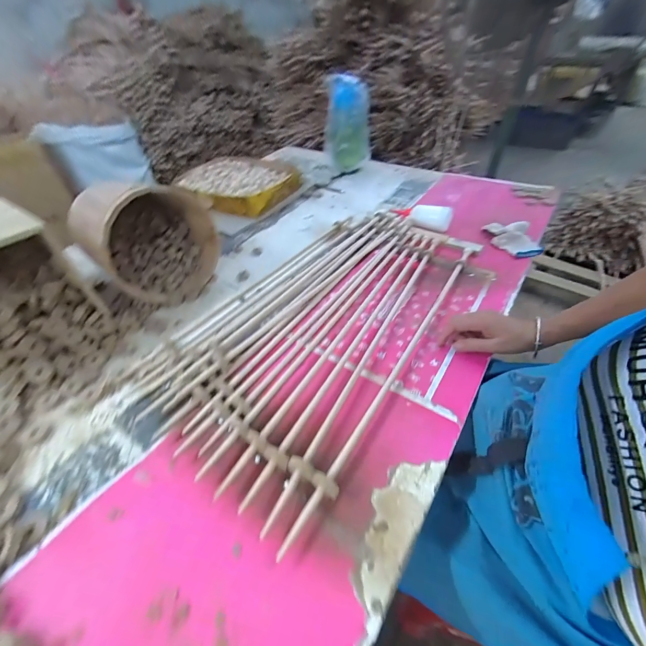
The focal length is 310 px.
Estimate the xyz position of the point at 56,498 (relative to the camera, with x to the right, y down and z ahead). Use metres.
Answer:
(-0.341, 0.225, 0.397)

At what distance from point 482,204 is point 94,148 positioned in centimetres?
213.3

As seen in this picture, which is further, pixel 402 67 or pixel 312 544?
pixel 402 67

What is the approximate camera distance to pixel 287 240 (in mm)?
840

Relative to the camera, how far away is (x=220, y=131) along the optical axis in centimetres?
230.8

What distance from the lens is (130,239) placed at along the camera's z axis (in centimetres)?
65.8

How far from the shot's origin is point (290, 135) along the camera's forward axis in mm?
1681

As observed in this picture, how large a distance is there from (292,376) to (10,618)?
1.284 feet

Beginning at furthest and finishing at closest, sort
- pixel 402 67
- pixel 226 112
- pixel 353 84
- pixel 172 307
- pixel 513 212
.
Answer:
1. pixel 226 112
2. pixel 402 67
3. pixel 353 84
4. pixel 513 212
5. pixel 172 307

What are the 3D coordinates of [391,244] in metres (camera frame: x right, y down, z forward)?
(0.167, -0.189, 0.751)

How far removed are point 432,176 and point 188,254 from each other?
2.724 feet

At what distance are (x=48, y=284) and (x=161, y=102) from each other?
210.6 cm

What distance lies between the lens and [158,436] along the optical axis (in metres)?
0.456

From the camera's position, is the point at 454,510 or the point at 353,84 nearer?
the point at 454,510

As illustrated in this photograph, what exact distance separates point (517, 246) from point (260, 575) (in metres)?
0.785

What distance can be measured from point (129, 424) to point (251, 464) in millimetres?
207

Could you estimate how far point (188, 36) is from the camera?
2.057 meters

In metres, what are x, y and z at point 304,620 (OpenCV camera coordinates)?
(-0.018, 0.292, 0.305)

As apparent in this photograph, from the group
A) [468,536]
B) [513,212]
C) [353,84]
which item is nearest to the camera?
[468,536]

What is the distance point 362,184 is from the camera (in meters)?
1.060

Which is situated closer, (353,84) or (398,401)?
(398,401)

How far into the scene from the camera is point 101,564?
0.345 metres

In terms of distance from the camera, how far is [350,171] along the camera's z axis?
43.39 inches
